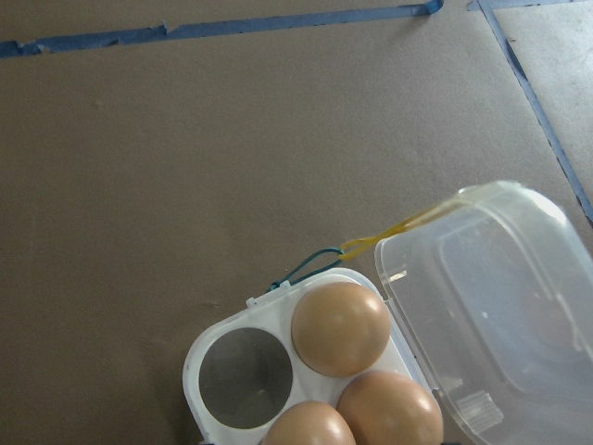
When you look at this picture and think about how far things are from the camera, which would you say is nearer, point [523, 223] or point [57, 291]? Answer in a sentence.
Answer: Pretty sure it's point [523, 223].
When you look at this picture and think about how far things are from the camera, which would you say is nearer, point [454, 96] or point [97, 82]? Answer in a sentence.
Answer: Pretty sure it's point [97, 82].
Not the pixel distance, the real one: how far is point [97, 82] from point [20, 329]? Tell me briefly.
Answer: Just about 5.4 in.
What's the camera depth reading for point [90, 195]? Tell me briefly.
Answer: Roughly 8.8 in from the viewpoint.
Could you tell me how far apart point [454, 96] and point [90, 195] really are? Answer in a sentence.
Answer: It comes to 10.2 in.
From the camera, how far is point [85, 203]? Tell me briefly.
Answer: Around 8.8 in.
10 in — is point [20, 329] closer than that to the camera? Answer yes or no.
Answer: yes
